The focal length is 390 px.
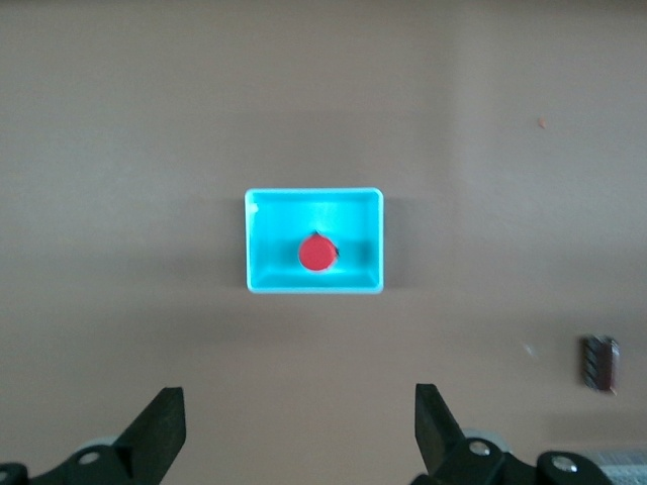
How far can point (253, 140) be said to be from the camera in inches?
18.68

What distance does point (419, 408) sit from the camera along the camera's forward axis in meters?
0.143

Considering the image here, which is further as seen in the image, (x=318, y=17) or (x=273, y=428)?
(x=273, y=428)

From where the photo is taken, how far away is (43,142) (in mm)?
484

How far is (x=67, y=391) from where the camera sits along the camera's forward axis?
505 millimetres

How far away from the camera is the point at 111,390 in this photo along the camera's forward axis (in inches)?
19.80

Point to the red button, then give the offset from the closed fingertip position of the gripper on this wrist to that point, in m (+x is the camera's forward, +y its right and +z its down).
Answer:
(315, 254), offset (0.238, -0.001, -0.055)

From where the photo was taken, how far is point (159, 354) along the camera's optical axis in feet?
1.631

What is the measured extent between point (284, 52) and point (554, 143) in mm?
339

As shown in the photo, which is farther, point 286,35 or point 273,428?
point 273,428

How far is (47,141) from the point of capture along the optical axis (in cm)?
48.3

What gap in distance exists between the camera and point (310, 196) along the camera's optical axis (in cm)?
44.2

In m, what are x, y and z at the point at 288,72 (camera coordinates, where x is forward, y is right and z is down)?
(0.467, -0.045, -0.209)

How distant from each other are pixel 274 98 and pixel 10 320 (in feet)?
1.449

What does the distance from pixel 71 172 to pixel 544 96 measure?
0.582m

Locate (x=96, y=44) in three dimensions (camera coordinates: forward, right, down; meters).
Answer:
(0.473, -0.280, -0.246)

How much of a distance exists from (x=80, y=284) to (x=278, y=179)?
0.287 metres
